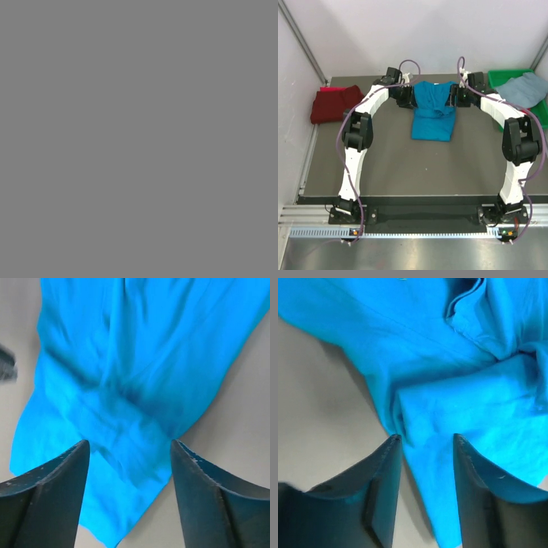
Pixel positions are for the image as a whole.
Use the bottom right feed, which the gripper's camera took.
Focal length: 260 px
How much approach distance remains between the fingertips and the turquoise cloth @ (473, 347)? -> 7.6 cm
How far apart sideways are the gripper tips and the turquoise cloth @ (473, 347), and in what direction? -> right 3.5 cm
